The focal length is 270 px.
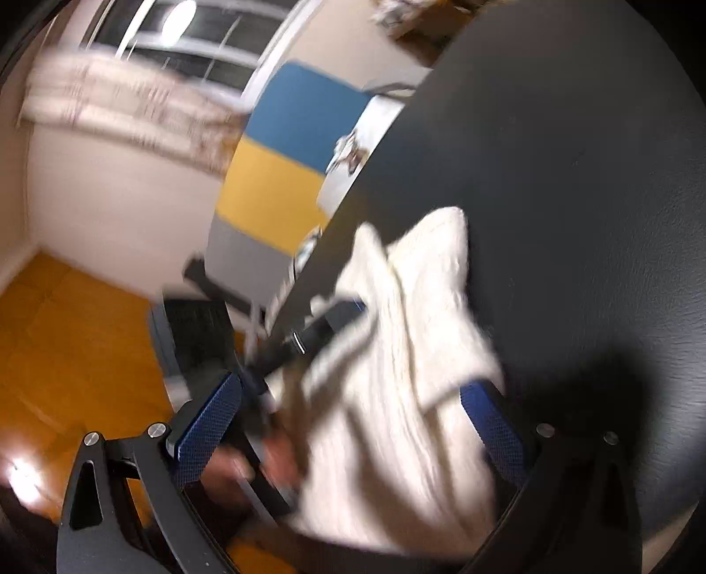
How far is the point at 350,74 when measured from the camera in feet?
3.027

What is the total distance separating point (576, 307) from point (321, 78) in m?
1.063

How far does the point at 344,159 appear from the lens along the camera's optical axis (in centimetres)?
82.0

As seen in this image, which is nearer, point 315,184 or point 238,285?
point 315,184

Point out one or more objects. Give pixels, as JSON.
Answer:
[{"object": "orange floor", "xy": [66, 344]}, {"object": "garment", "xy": [405, 375]}]

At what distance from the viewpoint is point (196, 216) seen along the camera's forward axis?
1.240 meters

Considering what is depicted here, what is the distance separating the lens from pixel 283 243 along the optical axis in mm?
1136

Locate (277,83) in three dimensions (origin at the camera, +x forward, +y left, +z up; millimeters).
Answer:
(791, 272, 818)

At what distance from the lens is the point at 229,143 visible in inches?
39.38

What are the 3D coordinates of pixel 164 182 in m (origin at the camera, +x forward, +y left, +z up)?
(1.087, 0.950, 0.581)

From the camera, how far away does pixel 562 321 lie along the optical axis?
0.344 feet

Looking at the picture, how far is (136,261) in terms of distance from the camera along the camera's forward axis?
1.319 metres

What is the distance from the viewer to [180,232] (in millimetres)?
1279

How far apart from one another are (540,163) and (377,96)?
0.875 m

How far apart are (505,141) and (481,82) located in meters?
0.128

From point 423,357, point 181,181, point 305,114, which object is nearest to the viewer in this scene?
point 423,357

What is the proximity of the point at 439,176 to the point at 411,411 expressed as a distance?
0.219 m

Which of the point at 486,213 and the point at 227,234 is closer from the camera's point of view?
the point at 486,213
